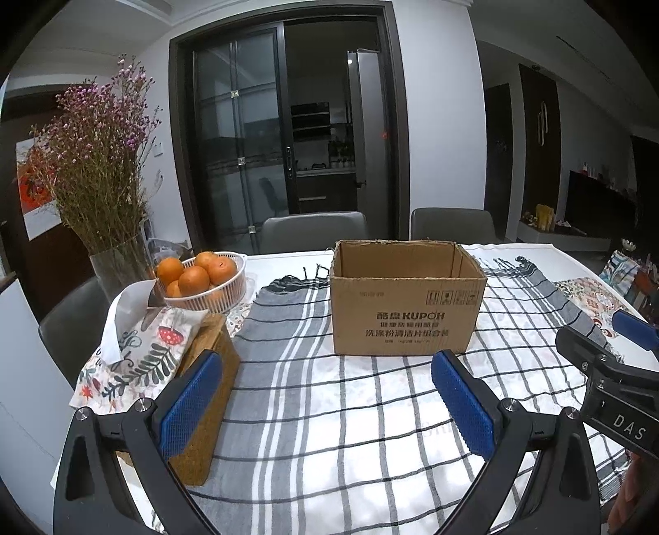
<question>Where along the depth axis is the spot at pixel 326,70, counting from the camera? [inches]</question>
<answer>I'd estimate 102.6 in.</answer>
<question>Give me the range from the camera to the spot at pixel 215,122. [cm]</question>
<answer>Roughly 136.7 cm.</answer>
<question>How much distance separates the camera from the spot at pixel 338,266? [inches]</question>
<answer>The spot at pixel 338,266 sits about 17.2 in away.</answer>
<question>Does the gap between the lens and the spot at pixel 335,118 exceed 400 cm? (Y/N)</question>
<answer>N.</answer>
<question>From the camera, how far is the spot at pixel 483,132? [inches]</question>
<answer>Somewhere near 49.3 in.</answer>
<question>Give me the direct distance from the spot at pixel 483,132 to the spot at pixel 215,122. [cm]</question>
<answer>I'd say 182.8 cm.</answer>
